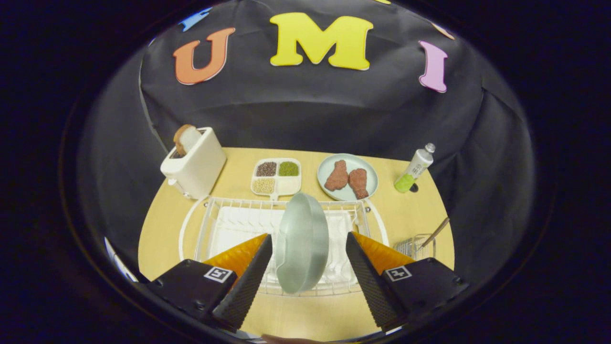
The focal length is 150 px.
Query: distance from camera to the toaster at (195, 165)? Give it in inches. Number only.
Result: 13.1
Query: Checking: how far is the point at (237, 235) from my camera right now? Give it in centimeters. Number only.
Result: 33.6
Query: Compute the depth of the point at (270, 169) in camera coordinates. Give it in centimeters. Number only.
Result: 50.8
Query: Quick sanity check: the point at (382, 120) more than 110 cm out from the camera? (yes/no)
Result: no
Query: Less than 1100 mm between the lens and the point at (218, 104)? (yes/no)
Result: yes
